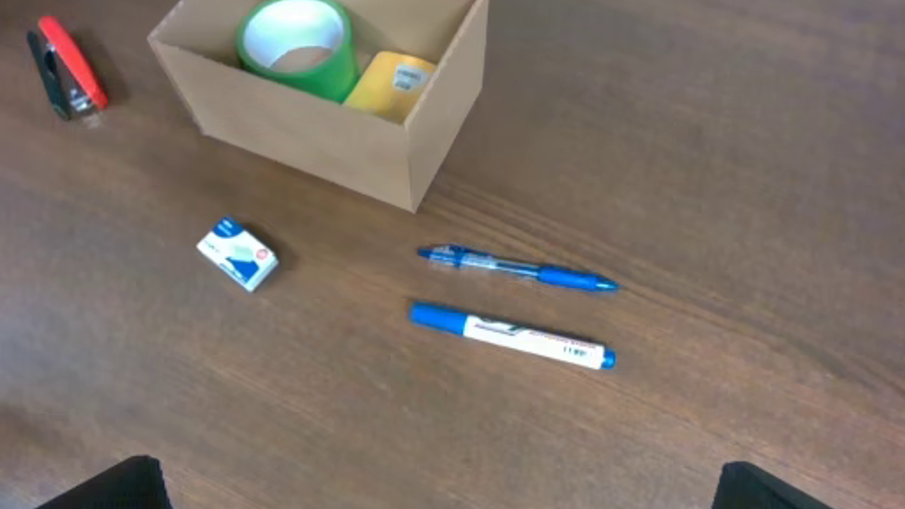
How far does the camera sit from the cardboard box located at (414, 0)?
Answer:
429 millimetres
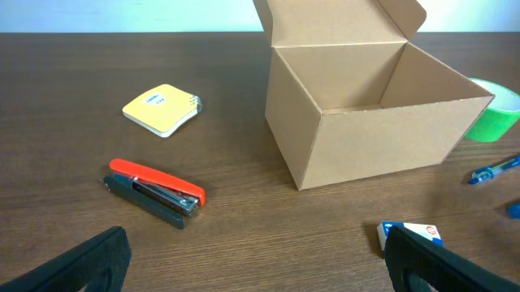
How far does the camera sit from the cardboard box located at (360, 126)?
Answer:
238 millimetres
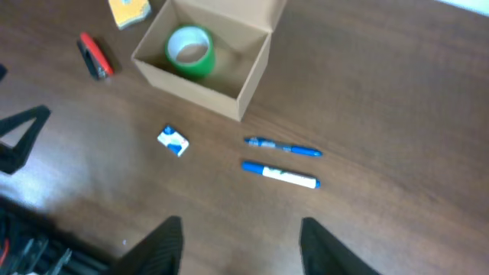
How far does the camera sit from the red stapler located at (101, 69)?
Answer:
493 millimetres
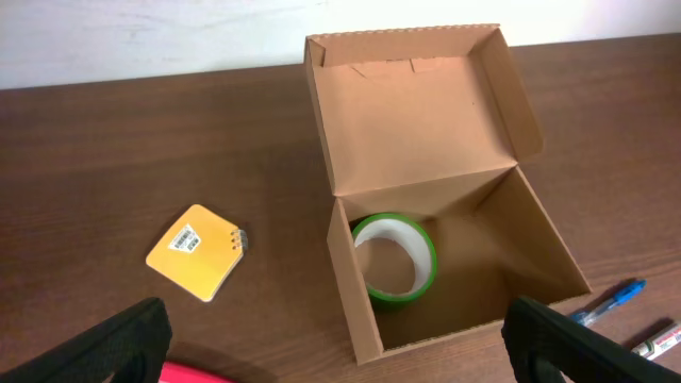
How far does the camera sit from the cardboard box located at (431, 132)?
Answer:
342 millimetres
